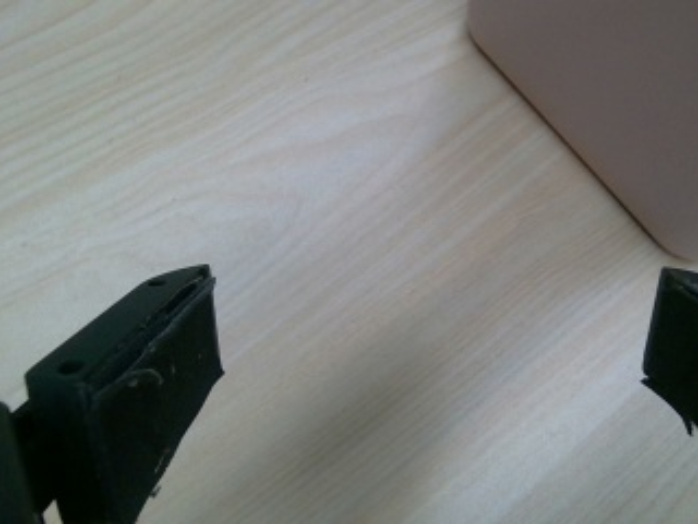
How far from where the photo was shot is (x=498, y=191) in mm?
179

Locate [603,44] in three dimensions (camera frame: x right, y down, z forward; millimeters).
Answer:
(76, -65, 136)

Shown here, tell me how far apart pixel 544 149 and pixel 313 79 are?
0.318ft

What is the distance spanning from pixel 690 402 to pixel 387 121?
14.3 centimetres

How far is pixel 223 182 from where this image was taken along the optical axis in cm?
17.9

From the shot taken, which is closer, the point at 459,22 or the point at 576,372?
the point at 576,372

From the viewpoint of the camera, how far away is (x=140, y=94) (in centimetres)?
18.9

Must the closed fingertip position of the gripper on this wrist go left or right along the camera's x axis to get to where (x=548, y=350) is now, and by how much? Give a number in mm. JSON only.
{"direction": "right", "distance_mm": 52}

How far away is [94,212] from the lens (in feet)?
0.576

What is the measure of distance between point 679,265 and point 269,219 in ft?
0.514

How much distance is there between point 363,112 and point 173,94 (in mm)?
74

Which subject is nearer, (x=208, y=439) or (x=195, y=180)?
(x=208, y=439)

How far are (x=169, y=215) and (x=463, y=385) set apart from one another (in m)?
0.120

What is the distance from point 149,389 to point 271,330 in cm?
9.4

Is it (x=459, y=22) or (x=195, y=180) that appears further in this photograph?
(x=459, y=22)

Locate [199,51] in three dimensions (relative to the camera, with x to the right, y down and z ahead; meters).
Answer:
(-0.059, -0.085, 0.195)

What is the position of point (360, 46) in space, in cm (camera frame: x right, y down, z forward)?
(0.5, -8.9, 19.6)

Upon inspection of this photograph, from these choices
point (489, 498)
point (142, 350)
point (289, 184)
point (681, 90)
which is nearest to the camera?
point (142, 350)

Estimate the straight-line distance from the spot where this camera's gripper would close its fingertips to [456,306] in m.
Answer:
0.058

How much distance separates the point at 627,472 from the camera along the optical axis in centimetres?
15.1

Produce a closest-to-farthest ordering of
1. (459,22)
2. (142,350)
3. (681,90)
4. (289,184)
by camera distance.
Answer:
(142,350)
(681,90)
(289,184)
(459,22)

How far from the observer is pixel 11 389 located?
0.159 m

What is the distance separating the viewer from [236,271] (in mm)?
170

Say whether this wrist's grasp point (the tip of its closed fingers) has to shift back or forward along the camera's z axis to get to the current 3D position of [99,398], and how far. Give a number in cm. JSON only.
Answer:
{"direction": "back", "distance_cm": 5.1}

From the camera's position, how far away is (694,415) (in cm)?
7.6

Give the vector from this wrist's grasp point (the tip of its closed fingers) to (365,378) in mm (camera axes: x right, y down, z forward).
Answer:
(-13, 32, 47)

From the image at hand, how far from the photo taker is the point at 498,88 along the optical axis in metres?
0.191
